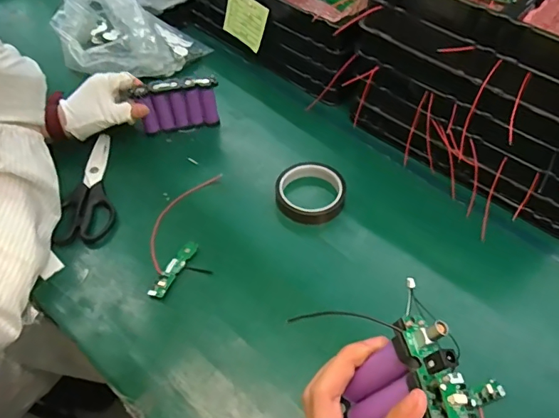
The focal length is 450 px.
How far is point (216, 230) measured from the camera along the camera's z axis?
57.7 cm

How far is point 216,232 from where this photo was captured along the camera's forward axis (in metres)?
0.58

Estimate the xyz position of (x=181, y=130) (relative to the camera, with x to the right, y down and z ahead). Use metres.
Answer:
(-0.148, -0.119, 0.706)

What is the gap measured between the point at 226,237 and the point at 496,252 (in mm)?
360

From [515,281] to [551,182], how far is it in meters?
0.14

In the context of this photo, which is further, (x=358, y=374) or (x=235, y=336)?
(x=235, y=336)

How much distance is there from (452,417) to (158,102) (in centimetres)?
57.6

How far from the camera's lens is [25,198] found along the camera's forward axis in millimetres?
533

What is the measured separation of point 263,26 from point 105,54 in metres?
0.26

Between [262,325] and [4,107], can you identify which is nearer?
[262,325]

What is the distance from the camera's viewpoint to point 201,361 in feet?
1.57

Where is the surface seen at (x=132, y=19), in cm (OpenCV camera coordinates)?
(-22.2, -28.8, 72.0)

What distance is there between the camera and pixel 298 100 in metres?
0.78

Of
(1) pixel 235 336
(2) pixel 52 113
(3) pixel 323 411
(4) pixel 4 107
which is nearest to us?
(3) pixel 323 411

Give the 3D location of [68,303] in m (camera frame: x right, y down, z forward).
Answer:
(-0.237, 0.107, 0.527)

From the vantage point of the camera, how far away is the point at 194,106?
680 millimetres

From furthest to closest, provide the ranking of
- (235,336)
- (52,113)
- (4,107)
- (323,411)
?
(52,113) → (4,107) → (235,336) → (323,411)

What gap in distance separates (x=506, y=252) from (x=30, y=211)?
59.1cm

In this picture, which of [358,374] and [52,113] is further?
[52,113]

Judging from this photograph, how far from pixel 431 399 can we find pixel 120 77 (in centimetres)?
58.4

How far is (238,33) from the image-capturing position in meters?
0.78

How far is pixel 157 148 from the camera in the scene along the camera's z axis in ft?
2.23

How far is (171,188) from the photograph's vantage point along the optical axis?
0.63 meters
